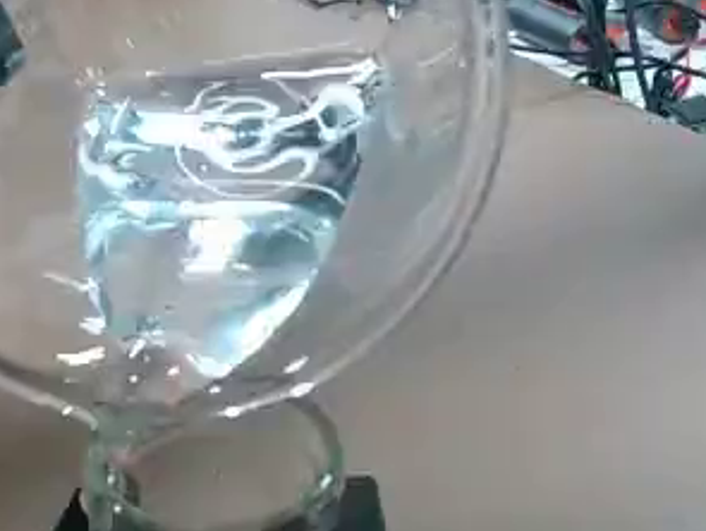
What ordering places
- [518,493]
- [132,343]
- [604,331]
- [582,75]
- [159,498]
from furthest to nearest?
[582,75], [604,331], [518,493], [132,343], [159,498]

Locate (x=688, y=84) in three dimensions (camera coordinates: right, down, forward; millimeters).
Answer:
(229, -125, 647)

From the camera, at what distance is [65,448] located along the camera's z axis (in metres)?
0.37

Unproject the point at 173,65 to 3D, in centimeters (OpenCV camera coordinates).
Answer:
(-3.8, -4.2, 19.1)

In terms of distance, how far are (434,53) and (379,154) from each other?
2.4 cm

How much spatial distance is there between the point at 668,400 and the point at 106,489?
0.29 m

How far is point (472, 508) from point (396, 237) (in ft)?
0.60

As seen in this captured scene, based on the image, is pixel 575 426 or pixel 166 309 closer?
pixel 166 309

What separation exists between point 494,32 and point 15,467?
27.2 cm

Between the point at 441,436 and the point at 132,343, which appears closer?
the point at 132,343

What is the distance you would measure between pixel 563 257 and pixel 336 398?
15.2 centimetres

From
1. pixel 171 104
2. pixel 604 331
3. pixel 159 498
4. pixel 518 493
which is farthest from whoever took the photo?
pixel 604 331

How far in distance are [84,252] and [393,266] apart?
0.06 meters

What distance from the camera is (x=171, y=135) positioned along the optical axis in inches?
7.37

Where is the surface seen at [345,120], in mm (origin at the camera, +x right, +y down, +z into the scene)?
(-2, -30, 187)

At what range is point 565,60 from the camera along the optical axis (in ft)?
2.33

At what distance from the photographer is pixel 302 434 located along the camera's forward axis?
0.17 m

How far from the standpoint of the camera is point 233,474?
15.5 cm

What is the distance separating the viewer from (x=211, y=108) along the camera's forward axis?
0.622 ft

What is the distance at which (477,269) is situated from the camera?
0.47 metres

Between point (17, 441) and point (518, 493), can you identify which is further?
point (17, 441)

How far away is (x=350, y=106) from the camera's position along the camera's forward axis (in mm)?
188

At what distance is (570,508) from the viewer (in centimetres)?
33.4
